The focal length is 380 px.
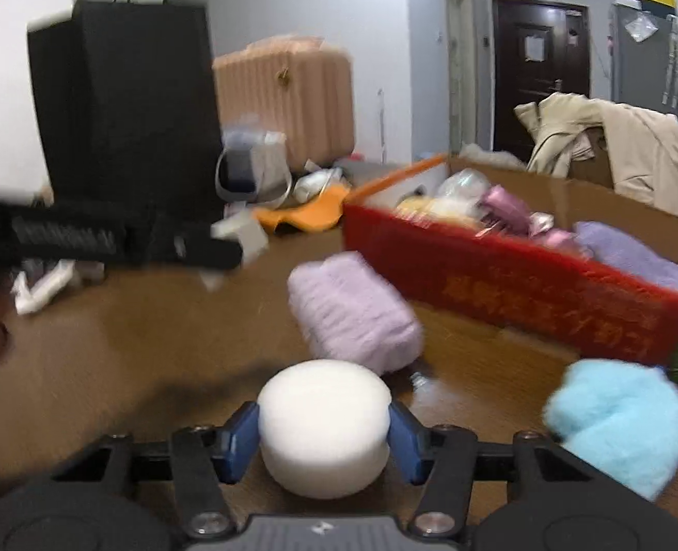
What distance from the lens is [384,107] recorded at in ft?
8.866

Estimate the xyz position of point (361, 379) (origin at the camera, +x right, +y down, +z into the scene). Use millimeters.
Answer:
(9, 38, 138)

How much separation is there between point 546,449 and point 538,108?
1.162 meters

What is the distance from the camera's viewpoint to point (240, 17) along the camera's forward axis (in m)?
3.001

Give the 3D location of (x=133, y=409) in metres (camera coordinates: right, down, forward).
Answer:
(-0.125, 0.079, 0.199)

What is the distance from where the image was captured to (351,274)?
24.4 centimetres

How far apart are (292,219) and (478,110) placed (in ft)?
13.634

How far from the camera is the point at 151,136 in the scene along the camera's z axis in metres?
0.396

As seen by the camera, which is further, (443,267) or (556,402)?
(443,267)

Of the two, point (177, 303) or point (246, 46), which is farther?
point (246, 46)

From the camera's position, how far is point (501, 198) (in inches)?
12.95

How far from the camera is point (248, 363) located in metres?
0.236

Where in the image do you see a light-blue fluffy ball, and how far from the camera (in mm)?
(621, 421), 135 mm

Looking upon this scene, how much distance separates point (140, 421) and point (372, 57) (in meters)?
2.958

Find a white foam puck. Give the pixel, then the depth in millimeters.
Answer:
[325, 433], 117 millimeters

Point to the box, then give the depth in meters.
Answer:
(529, 287), 0.224 meters

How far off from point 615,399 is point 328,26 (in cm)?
321.2

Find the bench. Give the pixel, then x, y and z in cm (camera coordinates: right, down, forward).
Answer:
[115, 339], at (-17.6, 4.6, 26.3)

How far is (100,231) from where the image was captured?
10.6cm

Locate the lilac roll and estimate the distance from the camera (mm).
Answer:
(353, 308), 214 mm

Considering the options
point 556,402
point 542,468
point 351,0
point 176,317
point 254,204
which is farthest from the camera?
point 351,0

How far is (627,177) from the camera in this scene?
0.799 m
